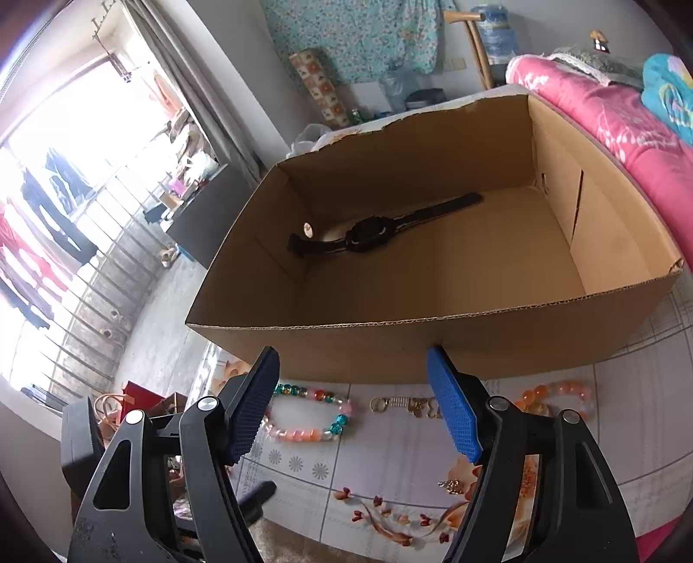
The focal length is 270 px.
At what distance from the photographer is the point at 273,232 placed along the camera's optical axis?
27.3 cm

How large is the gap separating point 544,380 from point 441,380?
4.28 inches

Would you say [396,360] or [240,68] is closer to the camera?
[396,360]

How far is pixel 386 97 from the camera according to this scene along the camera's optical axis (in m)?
1.560

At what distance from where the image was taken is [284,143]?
1.602m

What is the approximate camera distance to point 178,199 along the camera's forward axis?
1322mm

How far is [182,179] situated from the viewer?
1486 millimetres

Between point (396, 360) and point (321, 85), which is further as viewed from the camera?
point (321, 85)

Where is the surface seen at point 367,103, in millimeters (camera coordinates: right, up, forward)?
(106, 1418, 1736)

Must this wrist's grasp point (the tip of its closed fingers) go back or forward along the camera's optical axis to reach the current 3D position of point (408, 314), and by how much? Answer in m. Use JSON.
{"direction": "forward", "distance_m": 0.092}

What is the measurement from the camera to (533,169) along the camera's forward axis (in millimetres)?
223

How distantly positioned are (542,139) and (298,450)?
35.3 cm

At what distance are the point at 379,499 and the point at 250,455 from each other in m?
0.131

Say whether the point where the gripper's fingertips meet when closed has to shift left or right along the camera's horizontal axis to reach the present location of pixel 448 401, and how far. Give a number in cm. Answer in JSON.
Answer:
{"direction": "right", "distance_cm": 3.5}

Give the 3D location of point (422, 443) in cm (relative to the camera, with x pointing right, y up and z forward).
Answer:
(4.8, -11.0, 15.7)

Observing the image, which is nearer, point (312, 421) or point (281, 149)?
point (312, 421)

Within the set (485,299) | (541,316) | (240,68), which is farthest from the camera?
(240,68)

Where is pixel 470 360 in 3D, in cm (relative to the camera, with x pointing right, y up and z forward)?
(6.3, -4.1, 13.1)

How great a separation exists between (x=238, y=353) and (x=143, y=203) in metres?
2.584

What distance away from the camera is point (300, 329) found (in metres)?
0.125

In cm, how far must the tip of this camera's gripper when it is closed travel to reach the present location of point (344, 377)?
7.2

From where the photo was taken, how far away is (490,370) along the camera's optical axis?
143 millimetres

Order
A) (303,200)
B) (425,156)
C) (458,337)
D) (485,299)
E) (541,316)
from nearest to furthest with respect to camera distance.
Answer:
(541,316) → (458,337) → (485,299) → (425,156) → (303,200)

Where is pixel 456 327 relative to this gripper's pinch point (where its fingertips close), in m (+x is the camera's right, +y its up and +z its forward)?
(0.040, 0.020, -0.029)

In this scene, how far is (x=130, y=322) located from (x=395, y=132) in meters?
2.577

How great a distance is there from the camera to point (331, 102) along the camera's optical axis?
63.68 inches

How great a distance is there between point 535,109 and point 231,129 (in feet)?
6.136
